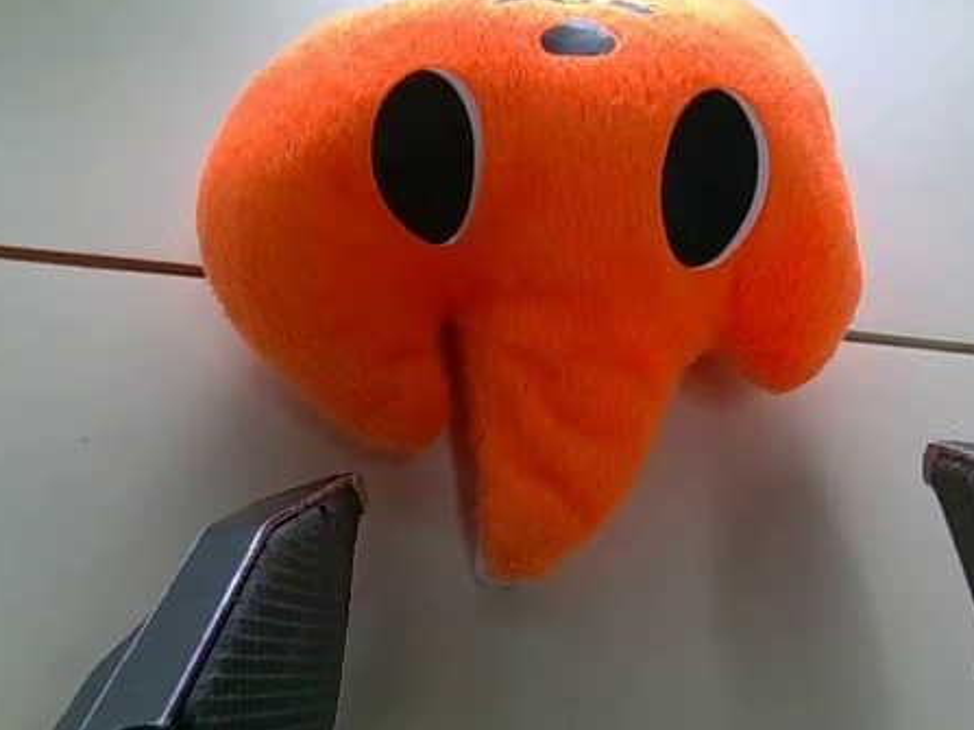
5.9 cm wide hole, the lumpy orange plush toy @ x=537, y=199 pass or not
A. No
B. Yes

A

